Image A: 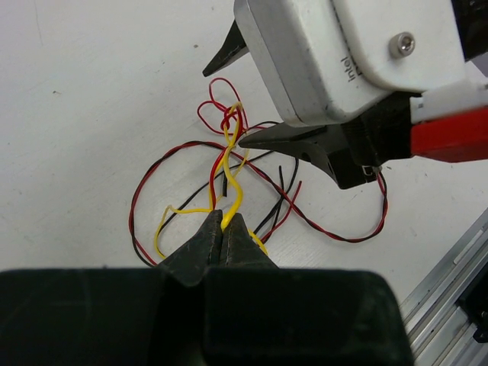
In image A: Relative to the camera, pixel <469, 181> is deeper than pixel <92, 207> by 3.8 inches.
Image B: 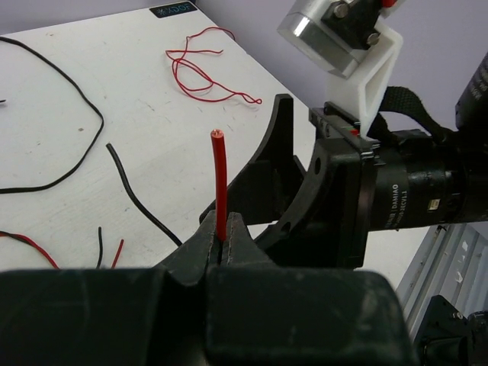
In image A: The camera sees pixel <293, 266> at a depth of 16.0 inches.
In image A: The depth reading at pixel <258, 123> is 17.2 inches.
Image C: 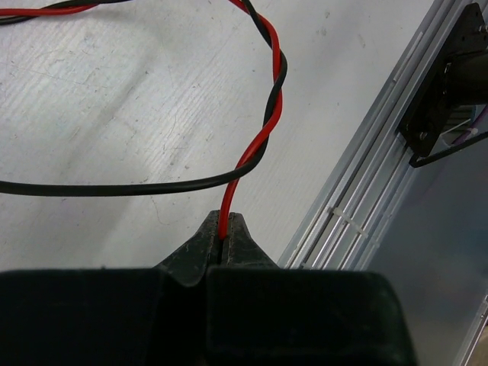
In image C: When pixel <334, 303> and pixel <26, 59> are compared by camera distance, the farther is pixel <26, 59>.
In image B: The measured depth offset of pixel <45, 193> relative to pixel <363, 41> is 8.9 inches.
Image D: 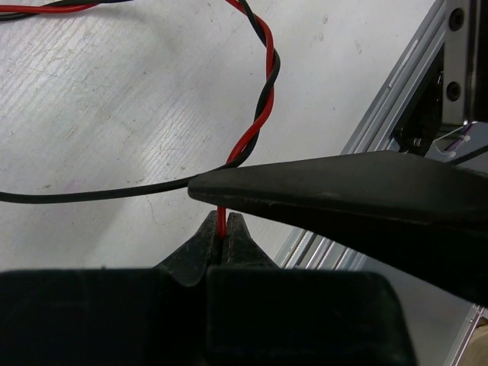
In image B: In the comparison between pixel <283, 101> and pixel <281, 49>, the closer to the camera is pixel <283, 101>.
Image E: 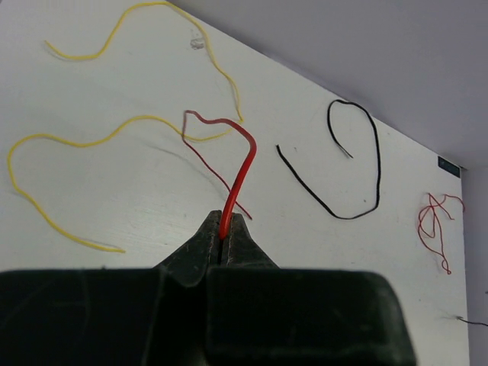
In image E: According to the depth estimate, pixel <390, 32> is 20.0 inches from the camera.
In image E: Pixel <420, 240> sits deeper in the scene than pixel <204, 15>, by 7.0 inches.
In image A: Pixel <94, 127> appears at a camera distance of 15.8 inches.
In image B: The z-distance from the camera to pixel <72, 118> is 16.8 inches.
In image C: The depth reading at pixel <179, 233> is 9.3 inches.
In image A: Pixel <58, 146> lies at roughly 15.4 inches from the camera.
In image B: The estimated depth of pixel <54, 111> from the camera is 16.7 inches.
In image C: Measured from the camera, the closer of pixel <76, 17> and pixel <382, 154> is pixel <76, 17>.
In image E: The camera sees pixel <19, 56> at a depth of 15.8 inches.
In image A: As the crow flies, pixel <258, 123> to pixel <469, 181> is 14.0 inches.
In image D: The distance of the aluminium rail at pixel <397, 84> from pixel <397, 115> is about 1.4 inches.
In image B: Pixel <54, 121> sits 16.4 inches from the camera.
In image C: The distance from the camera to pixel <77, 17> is 7.0 inches.
